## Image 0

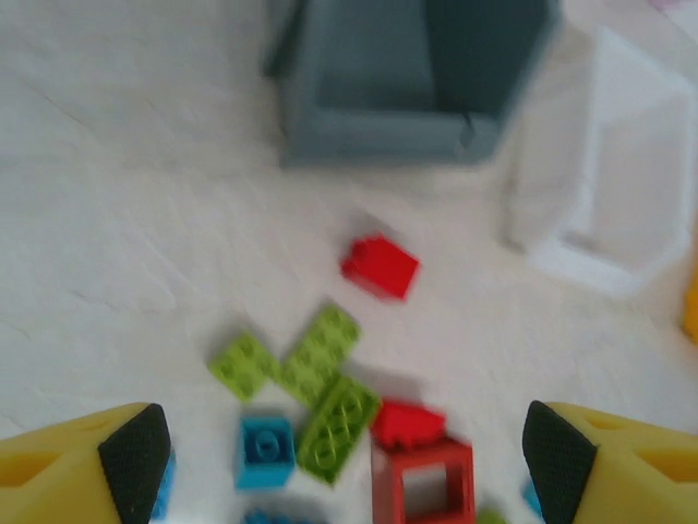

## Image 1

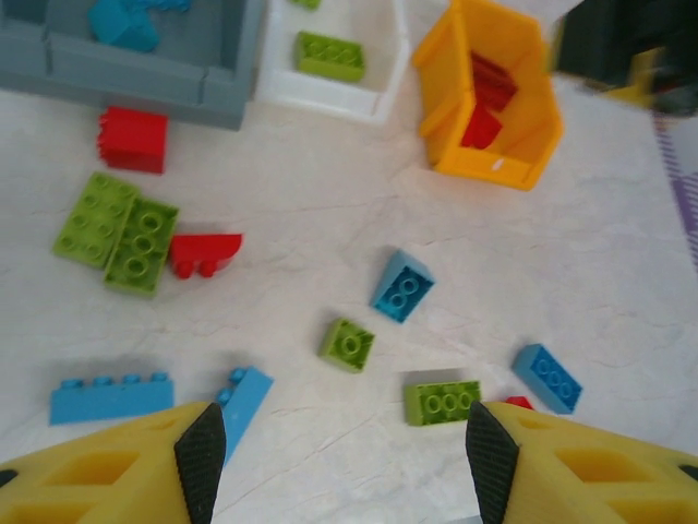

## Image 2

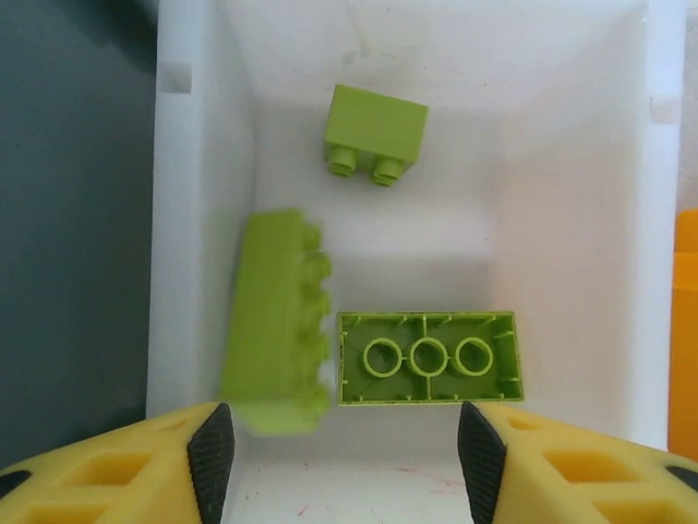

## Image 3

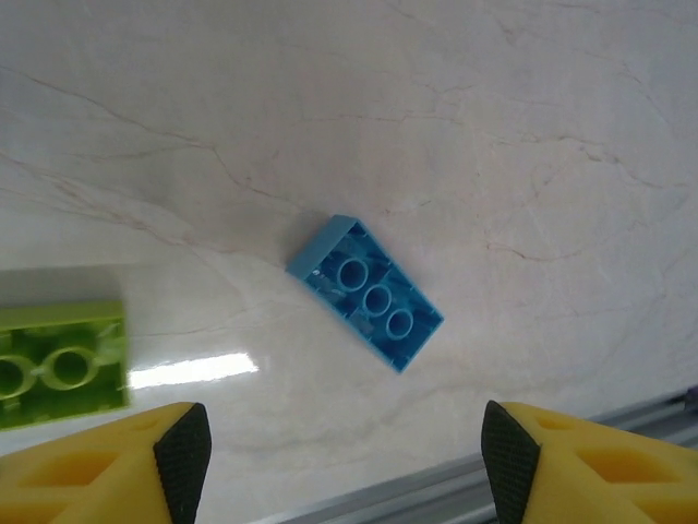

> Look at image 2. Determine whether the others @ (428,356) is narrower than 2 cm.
Nope
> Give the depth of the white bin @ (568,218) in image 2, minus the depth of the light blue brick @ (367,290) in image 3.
-3.9 cm
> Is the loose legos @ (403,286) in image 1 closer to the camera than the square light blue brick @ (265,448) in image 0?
Nope
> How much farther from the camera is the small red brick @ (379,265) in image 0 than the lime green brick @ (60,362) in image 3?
15.1 cm
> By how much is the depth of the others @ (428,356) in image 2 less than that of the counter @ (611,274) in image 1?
35.8 cm
